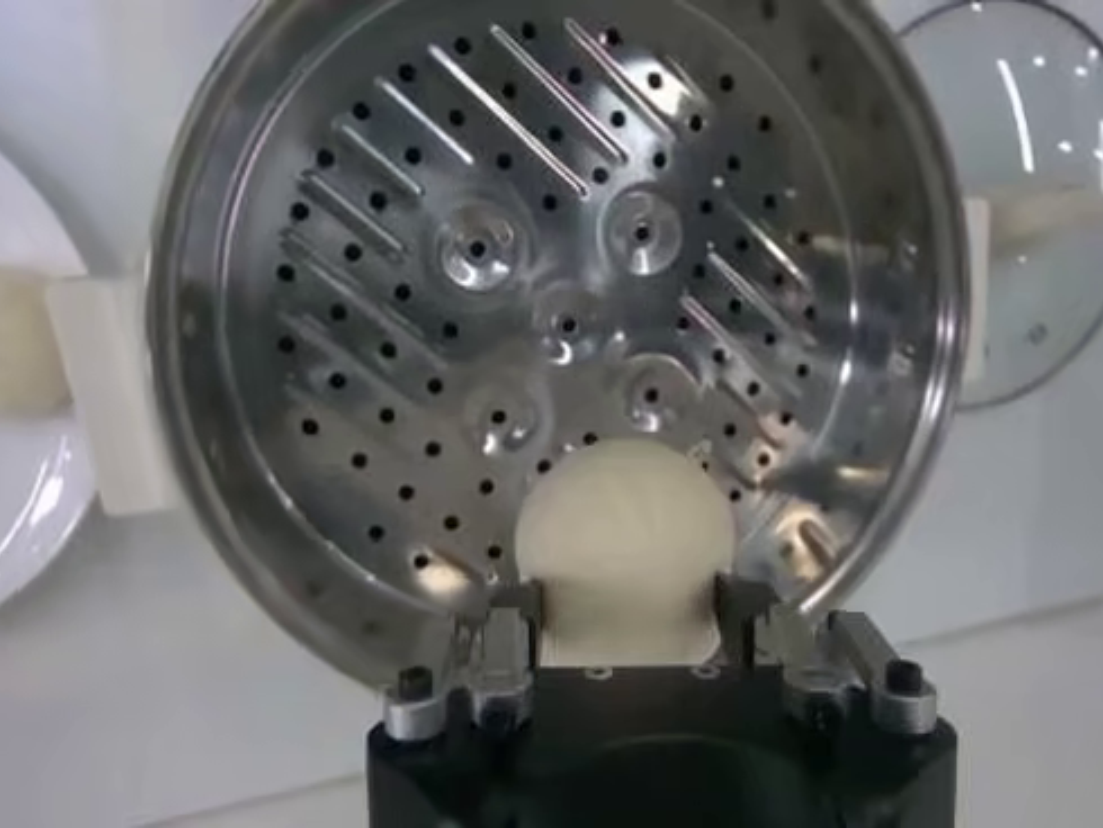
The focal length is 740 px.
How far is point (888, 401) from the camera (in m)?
0.33
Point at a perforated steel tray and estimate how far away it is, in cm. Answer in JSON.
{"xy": [545, 228], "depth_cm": 31.4}
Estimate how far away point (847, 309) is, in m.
0.36
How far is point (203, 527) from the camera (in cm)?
23.9
